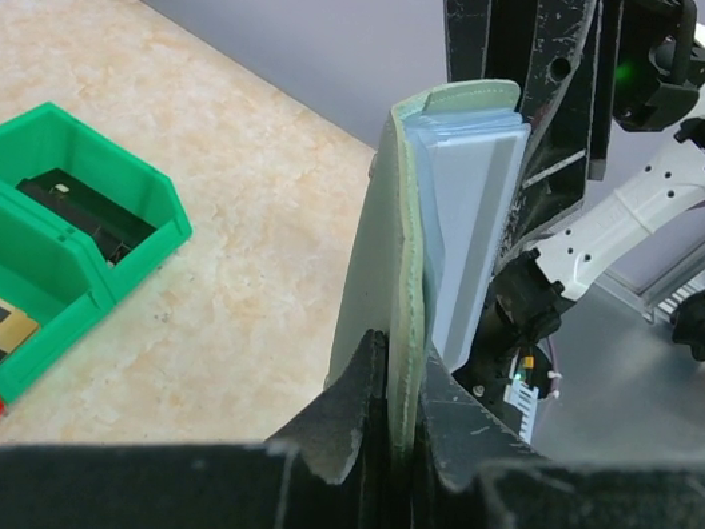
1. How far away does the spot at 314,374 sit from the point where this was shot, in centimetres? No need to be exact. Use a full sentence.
From the lens, the spot at 314,374 is about 61 centimetres away.
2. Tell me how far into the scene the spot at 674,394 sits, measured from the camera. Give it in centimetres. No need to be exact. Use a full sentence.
The spot at 674,394 sits 81 centimetres from the camera.
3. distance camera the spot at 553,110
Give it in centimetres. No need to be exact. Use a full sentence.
Looking through the camera, the spot at 553,110 is about 21 centimetres away.
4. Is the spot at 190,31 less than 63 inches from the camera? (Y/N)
Y
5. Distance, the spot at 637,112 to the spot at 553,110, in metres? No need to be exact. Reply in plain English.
Straight-line distance, the spot at 637,112 to the spot at 553,110: 0.16 metres.
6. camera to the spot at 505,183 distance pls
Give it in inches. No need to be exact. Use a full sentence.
The z-distance from the camera to the spot at 505,183 is 6 inches.
